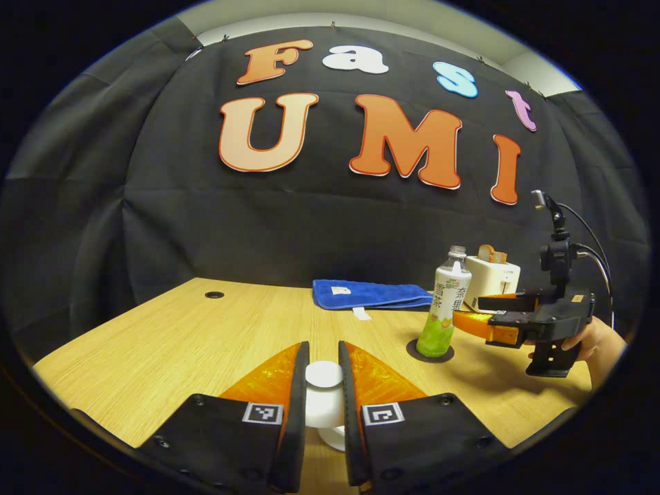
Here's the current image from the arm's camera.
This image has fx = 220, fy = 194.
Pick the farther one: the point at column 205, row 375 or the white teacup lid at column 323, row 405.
point at column 205, row 375
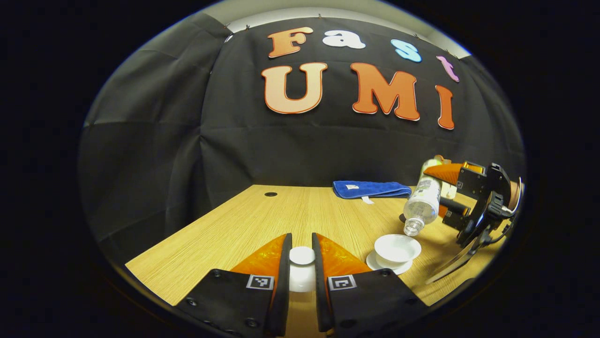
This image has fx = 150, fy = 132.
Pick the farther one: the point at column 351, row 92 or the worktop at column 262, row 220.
point at column 351, row 92
